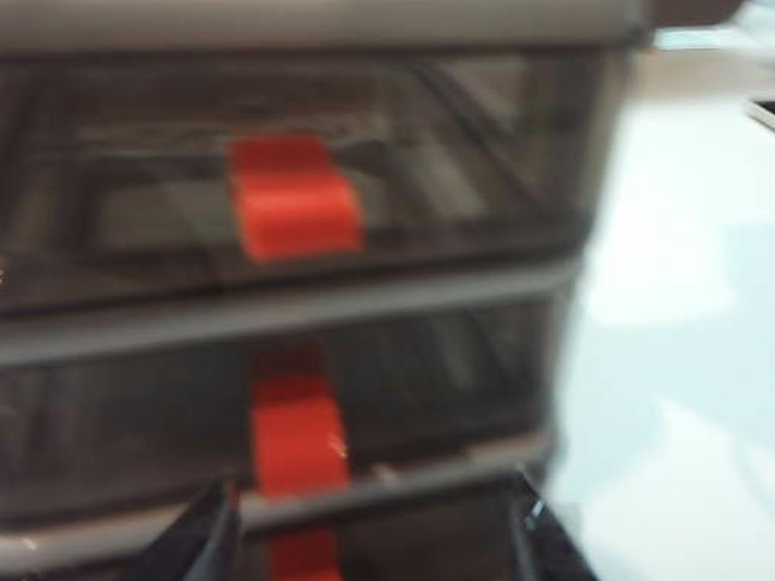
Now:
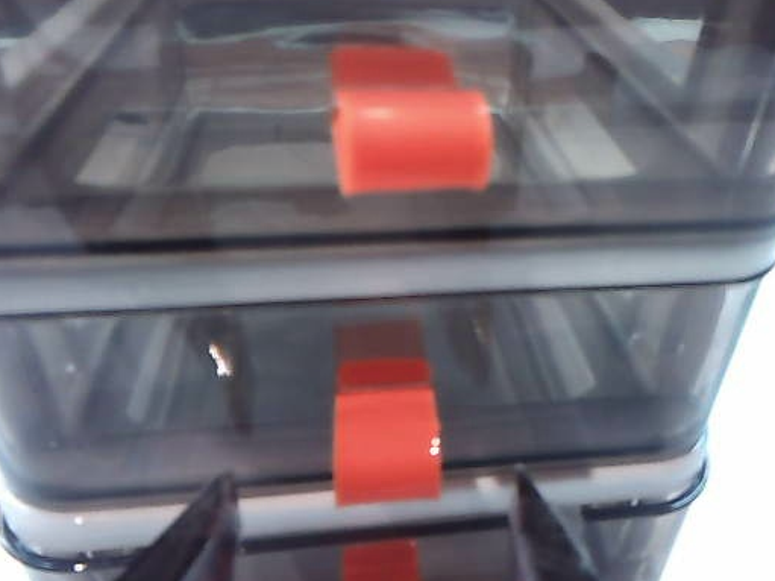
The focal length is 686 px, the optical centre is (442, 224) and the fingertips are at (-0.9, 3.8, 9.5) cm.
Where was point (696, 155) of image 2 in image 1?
[527, 195]
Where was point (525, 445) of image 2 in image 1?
[414, 437]
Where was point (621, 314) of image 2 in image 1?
[484, 319]
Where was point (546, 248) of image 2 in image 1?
[419, 278]
